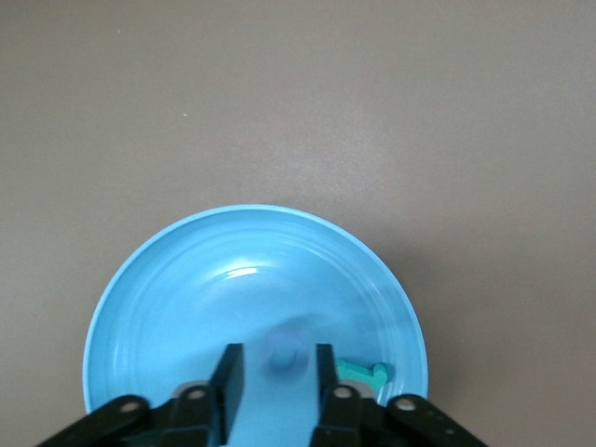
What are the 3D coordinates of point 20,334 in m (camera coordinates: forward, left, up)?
(0.235, 0.185, -0.071)

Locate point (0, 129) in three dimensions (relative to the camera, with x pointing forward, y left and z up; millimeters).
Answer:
(235, 197, 64)

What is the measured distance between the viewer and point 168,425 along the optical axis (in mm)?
95

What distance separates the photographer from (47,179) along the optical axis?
0.769 ft

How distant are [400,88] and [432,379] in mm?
188

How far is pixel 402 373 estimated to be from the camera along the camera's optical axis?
0.705 ft

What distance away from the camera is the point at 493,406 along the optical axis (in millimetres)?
229

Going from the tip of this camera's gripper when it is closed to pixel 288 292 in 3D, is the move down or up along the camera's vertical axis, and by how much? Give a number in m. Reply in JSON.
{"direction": "up", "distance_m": 0.022}

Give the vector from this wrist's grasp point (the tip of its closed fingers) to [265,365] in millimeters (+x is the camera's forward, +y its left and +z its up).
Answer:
(61, 12, -24)

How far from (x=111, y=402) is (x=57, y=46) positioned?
23.5 centimetres

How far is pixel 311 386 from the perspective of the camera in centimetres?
22.5

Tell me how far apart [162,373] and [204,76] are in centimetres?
19.1

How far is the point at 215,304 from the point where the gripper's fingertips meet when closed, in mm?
76

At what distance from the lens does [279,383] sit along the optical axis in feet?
0.741

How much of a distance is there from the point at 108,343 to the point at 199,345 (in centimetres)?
5.3

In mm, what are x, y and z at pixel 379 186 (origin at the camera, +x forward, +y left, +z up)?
(230, -50, 26)

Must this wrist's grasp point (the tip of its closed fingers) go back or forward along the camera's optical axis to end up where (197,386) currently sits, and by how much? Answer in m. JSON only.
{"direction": "back", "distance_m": 0.045}

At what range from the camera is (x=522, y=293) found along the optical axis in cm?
22.8

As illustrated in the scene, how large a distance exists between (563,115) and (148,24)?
27.3cm

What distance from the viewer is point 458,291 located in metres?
0.229

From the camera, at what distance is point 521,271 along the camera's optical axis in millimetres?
228

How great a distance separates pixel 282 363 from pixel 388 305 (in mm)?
75
